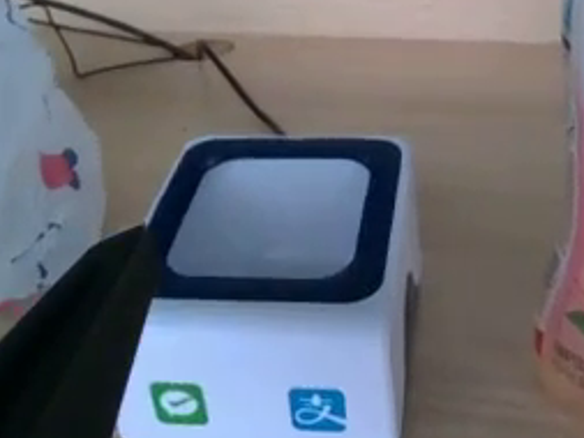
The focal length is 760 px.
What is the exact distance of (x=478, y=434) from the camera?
0.834 ft

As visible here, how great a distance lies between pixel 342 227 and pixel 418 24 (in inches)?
14.54

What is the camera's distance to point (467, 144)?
1.410ft

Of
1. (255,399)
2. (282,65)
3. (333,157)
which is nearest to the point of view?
(255,399)

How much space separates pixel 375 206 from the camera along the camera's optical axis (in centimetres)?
26.1

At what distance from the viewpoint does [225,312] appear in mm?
233

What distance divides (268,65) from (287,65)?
0.013m

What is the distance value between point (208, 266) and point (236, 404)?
0.046 meters

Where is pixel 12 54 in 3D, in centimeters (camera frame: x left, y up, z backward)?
(11.5, 6.9, -34.5)

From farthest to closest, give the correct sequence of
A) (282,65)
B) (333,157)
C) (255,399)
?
(282,65) → (333,157) → (255,399)

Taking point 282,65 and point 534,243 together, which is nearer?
point 534,243

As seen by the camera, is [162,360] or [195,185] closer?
[162,360]

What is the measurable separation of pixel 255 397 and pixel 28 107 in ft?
0.561

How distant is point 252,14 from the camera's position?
0.644m

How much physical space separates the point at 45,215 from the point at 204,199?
79mm

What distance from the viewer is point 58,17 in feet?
2.311

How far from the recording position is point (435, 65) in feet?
1.739

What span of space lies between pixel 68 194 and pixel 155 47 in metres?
0.321

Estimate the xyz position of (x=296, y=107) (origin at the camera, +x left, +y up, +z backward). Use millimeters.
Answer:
(-6, 73, -508)

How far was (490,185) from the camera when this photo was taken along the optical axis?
1.272 ft

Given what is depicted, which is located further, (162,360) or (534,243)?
(534,243)

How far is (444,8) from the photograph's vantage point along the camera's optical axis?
1.871ft

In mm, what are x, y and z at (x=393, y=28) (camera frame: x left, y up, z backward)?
(-82, 148, -597)
